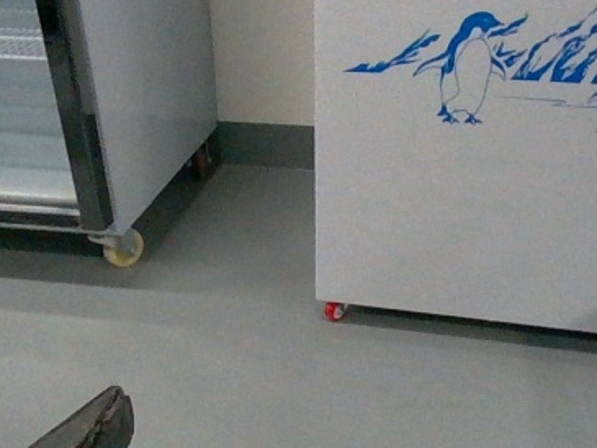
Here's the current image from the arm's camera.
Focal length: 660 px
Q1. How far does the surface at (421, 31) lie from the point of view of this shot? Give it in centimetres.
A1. ~73.0 centimetres

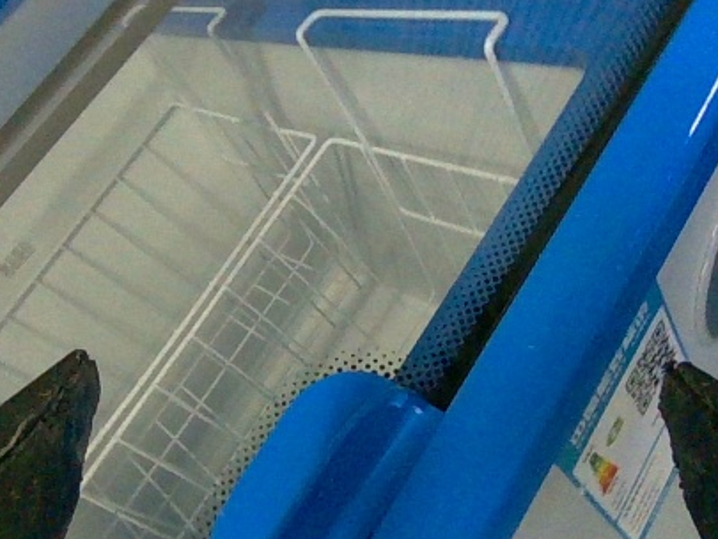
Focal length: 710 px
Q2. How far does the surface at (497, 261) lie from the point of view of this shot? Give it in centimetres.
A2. ~22.0 centimetres

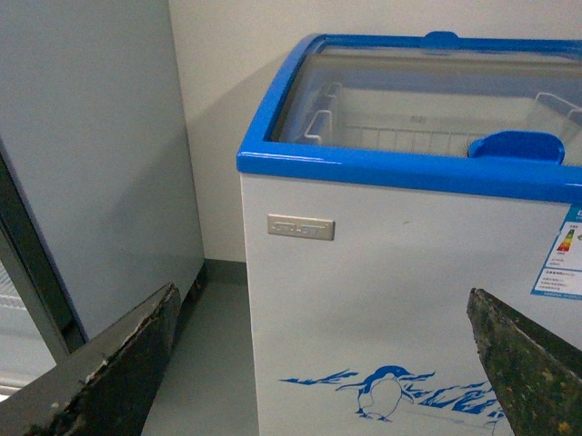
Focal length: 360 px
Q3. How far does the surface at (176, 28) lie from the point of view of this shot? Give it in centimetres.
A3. ~83.7 centimetres

